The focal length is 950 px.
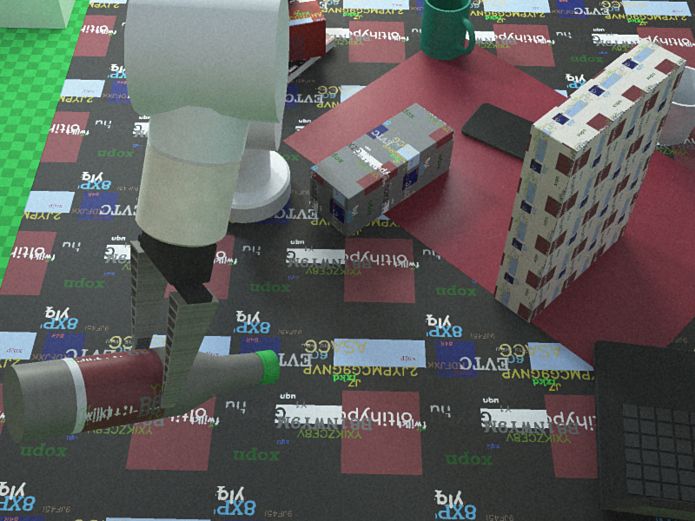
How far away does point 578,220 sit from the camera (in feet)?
3.53

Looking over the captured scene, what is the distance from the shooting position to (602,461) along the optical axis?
3.398ft

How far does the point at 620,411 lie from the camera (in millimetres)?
1076

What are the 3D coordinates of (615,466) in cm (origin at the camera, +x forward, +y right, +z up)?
(103.2, 29.2, -22.5)

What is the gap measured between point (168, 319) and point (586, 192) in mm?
520

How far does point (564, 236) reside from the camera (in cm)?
107.1

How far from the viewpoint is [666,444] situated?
41.32 inches

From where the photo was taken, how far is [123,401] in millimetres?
753

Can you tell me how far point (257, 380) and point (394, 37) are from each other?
84.0 cm

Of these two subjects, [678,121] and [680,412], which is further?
[678,121]

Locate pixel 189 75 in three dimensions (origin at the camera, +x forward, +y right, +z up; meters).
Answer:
(0.634, -0.106, 0.124)

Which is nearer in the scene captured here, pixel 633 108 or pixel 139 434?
pixel 633 108

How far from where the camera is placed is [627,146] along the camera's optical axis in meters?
1.05

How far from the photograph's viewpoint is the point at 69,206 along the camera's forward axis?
127.9 cm

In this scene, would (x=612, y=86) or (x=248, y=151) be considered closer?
(x=612, y=86)

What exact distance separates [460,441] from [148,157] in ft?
1.77

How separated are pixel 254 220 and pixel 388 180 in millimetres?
187
